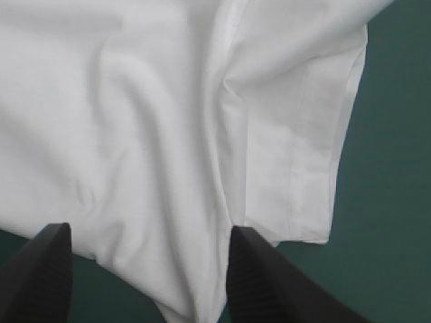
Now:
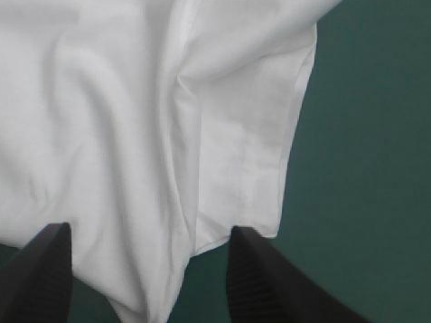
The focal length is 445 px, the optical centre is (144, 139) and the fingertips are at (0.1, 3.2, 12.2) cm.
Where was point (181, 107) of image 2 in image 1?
[226, 110]
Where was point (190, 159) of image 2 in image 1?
[236, 163]
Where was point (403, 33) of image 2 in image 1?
out of view
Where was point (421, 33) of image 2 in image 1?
out of view
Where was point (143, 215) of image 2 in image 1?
[188, 219]
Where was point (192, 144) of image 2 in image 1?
[238, 147]
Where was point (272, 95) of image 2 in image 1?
[321, 98]
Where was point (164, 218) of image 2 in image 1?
[211, 222]
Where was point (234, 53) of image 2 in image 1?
[281, 56]
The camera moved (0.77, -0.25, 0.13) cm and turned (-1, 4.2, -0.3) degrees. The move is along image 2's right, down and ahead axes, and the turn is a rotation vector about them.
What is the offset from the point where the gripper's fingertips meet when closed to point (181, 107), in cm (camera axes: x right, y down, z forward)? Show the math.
Match in image 1: (226, 110)
Lens distortion: small
Corrected for the turn = (226, 110) rotated by (1, -4.2, 0.3) degrees = (193, 103)
Disparity in x = 193 − 181 = 12 px
Pixels from centre = 193 − 144 = 49 px
Depth = (focal length × move right − pixels from centre × move ahead) / disparity = (445 × 0.77 − 49 × 0.13) / 12 = (342.65 − 6.37) / 12 = 336.28 / 12 = 28.0 cm
Right of the camera = (x − centre x) × depth / focal length = (181 − 144) × 28.0 / 445 = 2.3 cm
Down from the camera = (y − centre y) × depth / focal length = (107 − 139) × 28.0 / 445 = -2.0 cm
Offset = (right, down, depth) − fingertips = (2.3, -2.0, 28.0) − (0.1, 3.2, 12.2) = (2.2, -5.2, 15.8) cm
Between the fingers? no
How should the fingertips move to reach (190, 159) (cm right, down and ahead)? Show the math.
Match in image 1: (236, 163)
Lens distortion: small
Corrected for the turn = (236, 163) rotated by (1, -4.2, 0.3) degrees = (202, 155)
Disparity in x = 202 − 190 = 12 px
Pixels from centre = 202 − 144 = 58 px
Depth = (focal length × move right − pixels from centre × move ahead) / disparity = (445 × 0.77 − 58 × 0.13) / 12 = (342.65 − 7.54) / 12 = 335.11 / 12 = 27.9 cm
Right of the camera = (x − centre x) × depth / focal length = (190 − 144) × 27.9 / 445 = 2.9 cm
Down from the camera = (y − centre y) × depth / focal length = (159 − 139) × 27.9 / 445 = 1.3 cm
Offset = (right, down, depth) − fingertips = (2.9, 1.3, 27.9) − (0.1, 3.2, 12.2) = (2.8, -1.9, 15.7) cm
Between the fingers? no
